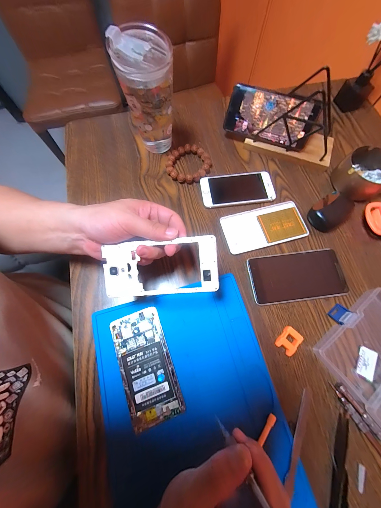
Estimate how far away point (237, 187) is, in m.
0.36
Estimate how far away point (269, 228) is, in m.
0.34
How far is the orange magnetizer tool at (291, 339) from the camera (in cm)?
28.2
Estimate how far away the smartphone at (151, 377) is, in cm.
27.1
